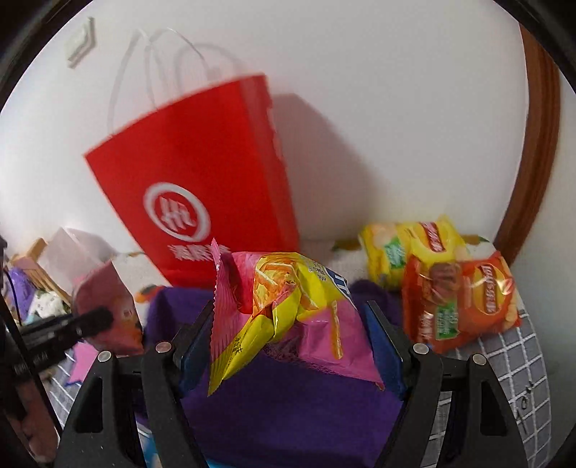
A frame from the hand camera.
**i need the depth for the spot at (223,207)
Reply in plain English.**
In this image, the depth of the spot at (223,207) is roughly 21.4 cm.

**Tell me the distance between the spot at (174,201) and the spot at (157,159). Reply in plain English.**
The vector from the spot at (174,201) to the spot at (157,159) has a length of 5.1 cm.

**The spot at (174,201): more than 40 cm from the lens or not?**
no

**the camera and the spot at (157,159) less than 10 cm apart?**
no

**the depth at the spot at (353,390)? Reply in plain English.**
Looking through the camera, the spot at (353,390) is about 19.6 cm away.

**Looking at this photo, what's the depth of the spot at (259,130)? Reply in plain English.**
The spot at (259,130) sits 17.9 cm from the camera.

